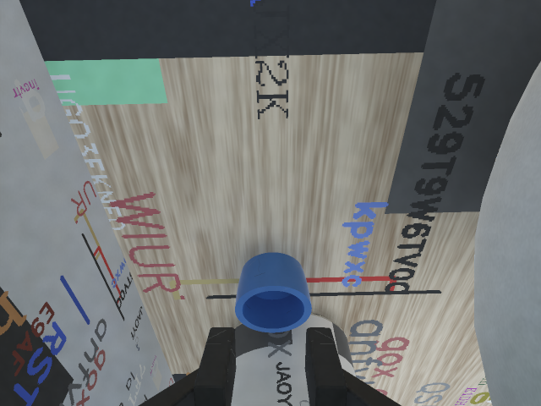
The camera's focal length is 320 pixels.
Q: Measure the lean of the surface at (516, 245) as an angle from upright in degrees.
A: 17
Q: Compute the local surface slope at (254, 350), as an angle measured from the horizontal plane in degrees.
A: 90
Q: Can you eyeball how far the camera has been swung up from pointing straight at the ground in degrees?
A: 36
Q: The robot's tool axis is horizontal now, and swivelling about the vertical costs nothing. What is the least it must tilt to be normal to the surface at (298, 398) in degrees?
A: 0
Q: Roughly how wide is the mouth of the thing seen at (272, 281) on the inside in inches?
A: 1.1
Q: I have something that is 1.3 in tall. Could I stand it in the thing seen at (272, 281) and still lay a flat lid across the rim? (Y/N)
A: N
